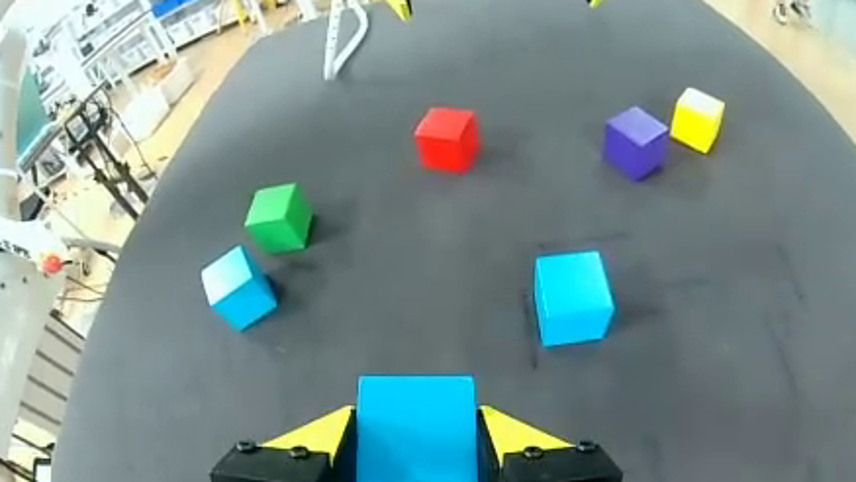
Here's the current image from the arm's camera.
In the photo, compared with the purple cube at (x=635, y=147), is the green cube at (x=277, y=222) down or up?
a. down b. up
a. down
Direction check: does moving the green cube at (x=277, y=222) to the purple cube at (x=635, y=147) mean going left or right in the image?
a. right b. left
a. right
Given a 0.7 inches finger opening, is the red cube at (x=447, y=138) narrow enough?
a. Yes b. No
b. No
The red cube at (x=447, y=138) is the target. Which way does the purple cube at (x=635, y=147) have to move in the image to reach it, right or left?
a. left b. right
a. left
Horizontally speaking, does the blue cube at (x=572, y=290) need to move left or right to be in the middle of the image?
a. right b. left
b. left
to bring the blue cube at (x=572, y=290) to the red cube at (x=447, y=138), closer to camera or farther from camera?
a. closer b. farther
b. farther
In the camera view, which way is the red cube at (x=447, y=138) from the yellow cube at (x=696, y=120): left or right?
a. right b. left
b. left
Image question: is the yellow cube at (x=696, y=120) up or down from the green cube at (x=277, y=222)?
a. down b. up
b. up
